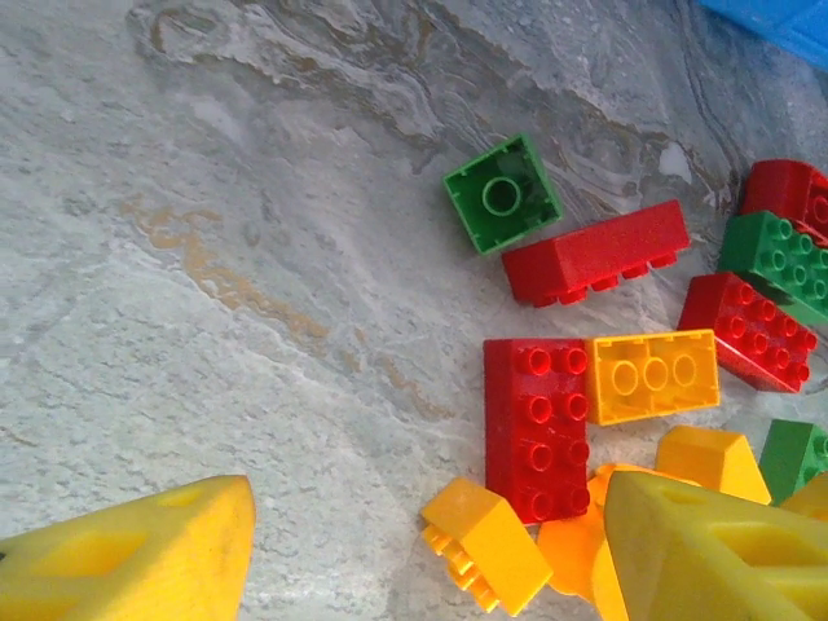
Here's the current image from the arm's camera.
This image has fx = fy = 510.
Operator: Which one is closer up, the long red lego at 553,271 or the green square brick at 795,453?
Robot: long red lego
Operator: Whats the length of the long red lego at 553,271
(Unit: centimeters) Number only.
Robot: 7.0
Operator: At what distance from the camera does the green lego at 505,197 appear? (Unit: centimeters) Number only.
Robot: 18.1
